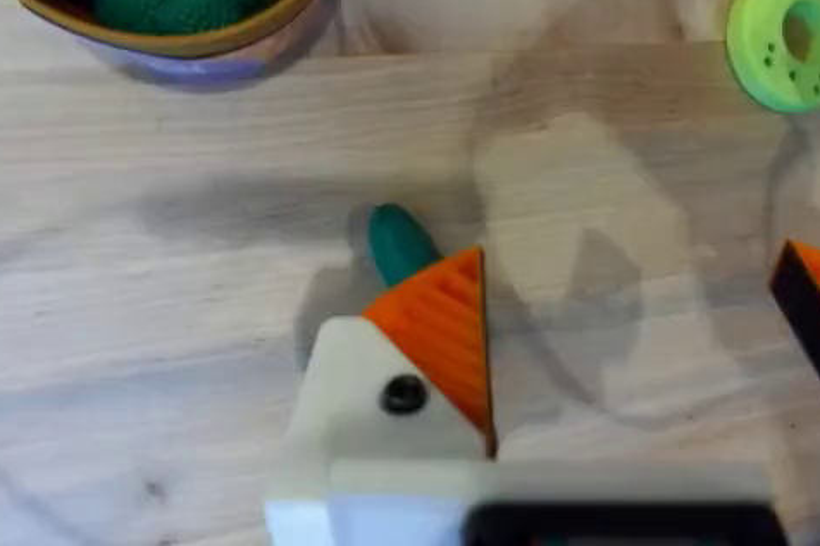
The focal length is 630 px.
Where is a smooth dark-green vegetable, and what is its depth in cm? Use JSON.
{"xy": [397, 245], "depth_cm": 29.7}
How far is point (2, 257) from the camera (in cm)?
27.8
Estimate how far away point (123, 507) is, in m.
0.291
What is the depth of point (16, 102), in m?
0.280
